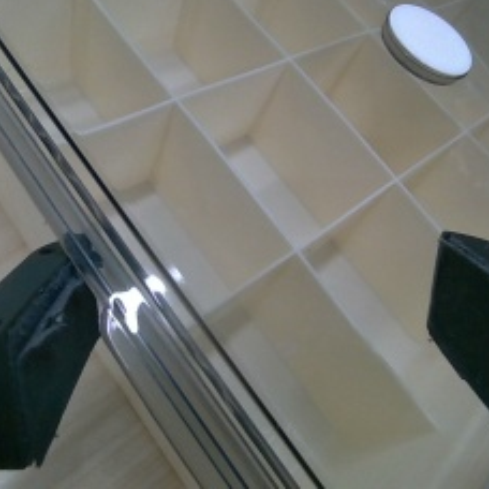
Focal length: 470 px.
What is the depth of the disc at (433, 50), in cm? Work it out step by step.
True size ≈ 3.4 cm
Endpoints: (389, 15), (464, 75)
Apparent size = √((464 - 389)² + (75 - 15)²) = 96 px
Depth = focal length × true size / apparent size = 470 × 3.4 / 96 = 16.6 cm
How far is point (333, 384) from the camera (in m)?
0.16
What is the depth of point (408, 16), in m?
0.17
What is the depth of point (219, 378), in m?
0.07
